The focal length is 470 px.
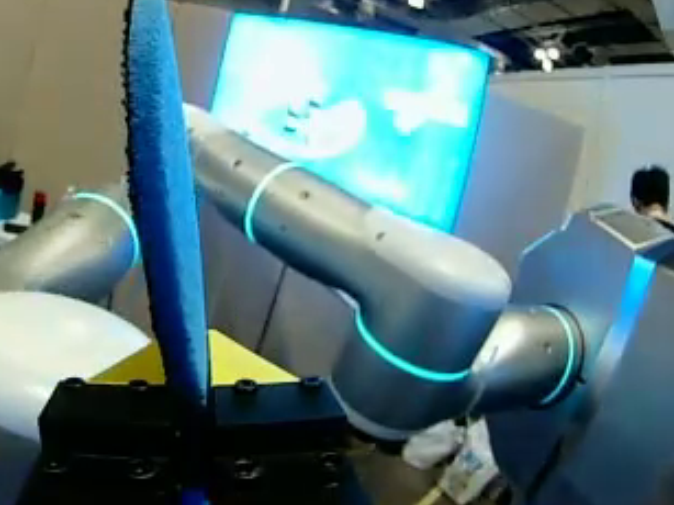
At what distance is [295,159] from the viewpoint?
1.73m

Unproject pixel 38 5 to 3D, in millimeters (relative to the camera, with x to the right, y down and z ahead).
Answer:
(-1490, -1252, 1765)

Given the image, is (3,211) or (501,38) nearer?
(3,211)

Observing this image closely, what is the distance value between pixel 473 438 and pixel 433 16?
5884 millimetres

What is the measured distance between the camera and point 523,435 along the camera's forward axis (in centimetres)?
55.6

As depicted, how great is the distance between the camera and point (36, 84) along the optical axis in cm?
186.1

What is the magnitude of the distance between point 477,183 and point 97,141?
2.01 m

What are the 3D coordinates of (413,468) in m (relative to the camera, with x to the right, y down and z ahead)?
(0.466, 1.126, 2.237)

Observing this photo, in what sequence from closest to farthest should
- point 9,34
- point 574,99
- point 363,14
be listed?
point 9,34, point 574,99, point 363,14

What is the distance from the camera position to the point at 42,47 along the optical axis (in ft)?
5.99

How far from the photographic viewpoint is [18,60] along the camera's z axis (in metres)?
1.81

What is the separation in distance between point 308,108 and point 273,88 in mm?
167

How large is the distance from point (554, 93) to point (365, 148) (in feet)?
5.36

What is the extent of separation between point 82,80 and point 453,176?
1782mm

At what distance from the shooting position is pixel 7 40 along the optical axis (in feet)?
5.79

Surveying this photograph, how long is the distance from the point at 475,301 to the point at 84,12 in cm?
233.7

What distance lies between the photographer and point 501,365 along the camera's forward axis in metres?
0.45

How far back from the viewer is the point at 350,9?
6.16 metres

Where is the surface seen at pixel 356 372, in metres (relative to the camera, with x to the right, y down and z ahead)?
(0.022, 0.107, 0.412)

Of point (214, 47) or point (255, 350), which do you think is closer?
point (214, 47)

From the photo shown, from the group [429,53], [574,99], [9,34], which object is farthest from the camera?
[574,99]

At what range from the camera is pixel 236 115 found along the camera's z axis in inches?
69.28

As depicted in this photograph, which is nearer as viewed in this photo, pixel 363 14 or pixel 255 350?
pixel 255 350
